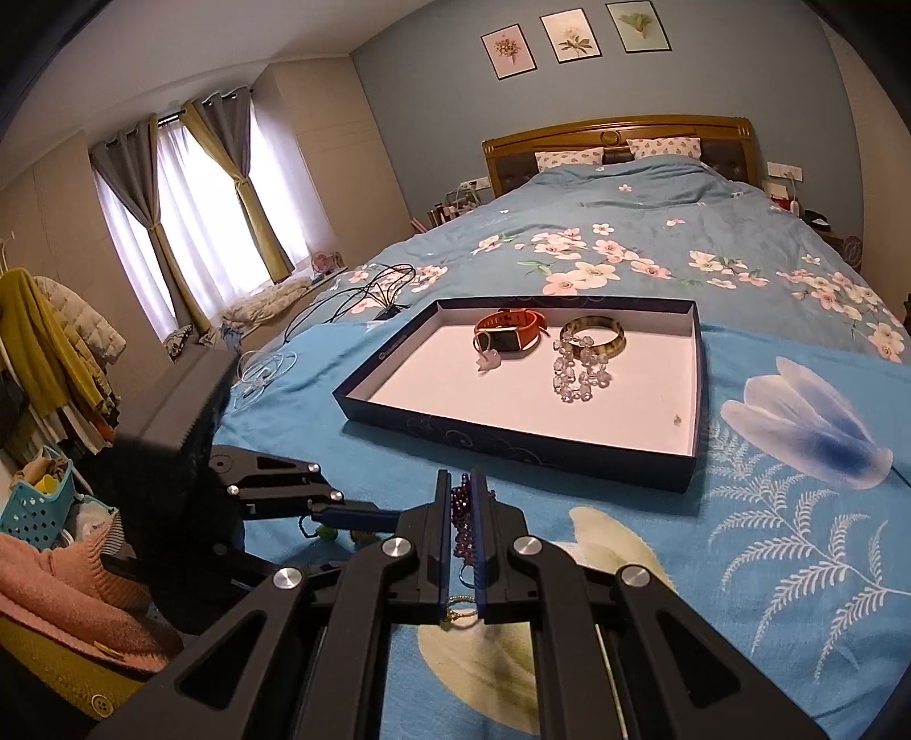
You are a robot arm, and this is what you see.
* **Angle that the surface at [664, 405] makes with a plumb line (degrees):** 89
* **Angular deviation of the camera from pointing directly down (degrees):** 59
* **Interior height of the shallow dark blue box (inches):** 1
